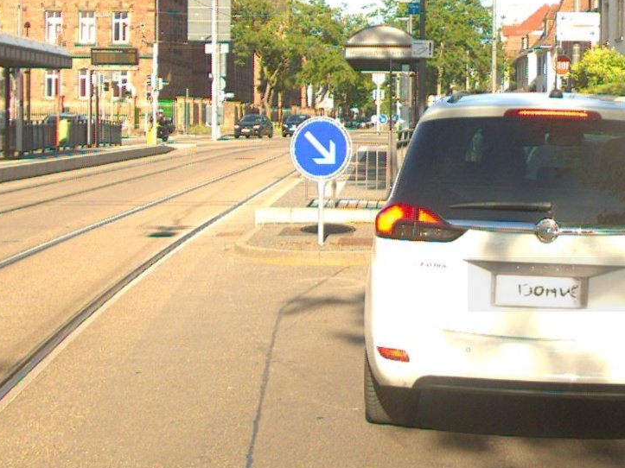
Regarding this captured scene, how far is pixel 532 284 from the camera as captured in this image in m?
6.24

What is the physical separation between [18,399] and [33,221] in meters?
12.8

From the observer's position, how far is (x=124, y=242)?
56.5 ft

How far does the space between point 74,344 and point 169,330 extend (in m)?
0.80

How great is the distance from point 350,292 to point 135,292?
1.84 m

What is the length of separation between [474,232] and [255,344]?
138 inches

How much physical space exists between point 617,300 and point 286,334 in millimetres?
4115

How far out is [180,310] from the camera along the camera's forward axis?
441 inches

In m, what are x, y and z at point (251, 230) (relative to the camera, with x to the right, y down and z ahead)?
(-0.79, -0.06, 18.47)

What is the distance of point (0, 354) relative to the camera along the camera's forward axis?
9380 millimetres

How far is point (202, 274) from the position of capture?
13.7m

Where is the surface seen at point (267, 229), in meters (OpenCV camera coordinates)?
(-0.53, -0.06, 17.15)

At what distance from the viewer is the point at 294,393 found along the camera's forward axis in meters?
7.89

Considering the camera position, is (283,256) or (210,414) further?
(283,256)

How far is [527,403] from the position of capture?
22.0 feet

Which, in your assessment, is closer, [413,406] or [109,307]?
[413,406]

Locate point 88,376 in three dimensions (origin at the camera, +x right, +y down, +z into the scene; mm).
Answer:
(-1304, 792, 8556)

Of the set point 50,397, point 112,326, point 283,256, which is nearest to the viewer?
point 50,397

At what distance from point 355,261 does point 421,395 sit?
764cm

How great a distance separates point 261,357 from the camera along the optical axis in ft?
29.7

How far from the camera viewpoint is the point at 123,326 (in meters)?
10.4

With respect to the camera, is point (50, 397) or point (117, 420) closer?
point (117, 420)

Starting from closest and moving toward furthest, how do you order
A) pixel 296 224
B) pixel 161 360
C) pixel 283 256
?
pixel 161 360 < pixel 283 256 < pixel 296 224
